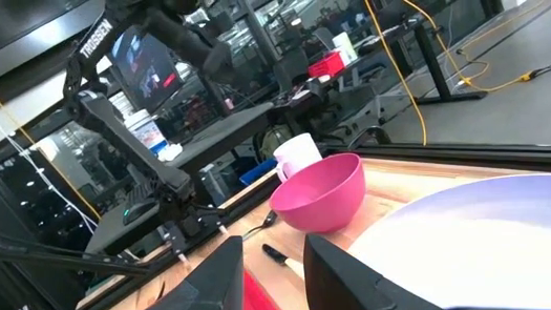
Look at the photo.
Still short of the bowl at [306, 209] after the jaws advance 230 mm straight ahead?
yes
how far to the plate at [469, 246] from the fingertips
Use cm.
Approximately 32.7 cm.
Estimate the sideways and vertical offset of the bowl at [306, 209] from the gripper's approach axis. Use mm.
The gripper should go 81 mm right and 132 mm down.
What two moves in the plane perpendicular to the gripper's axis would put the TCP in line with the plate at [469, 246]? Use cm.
Go 22.4 cm right and 11.9 cm down.
